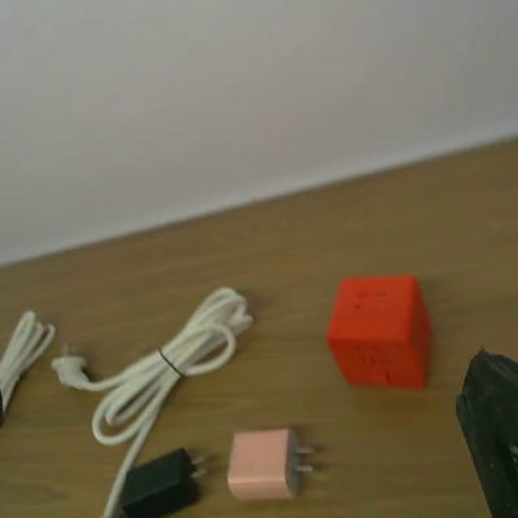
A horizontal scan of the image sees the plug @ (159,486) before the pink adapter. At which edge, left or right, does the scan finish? right
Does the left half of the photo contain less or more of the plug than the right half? more
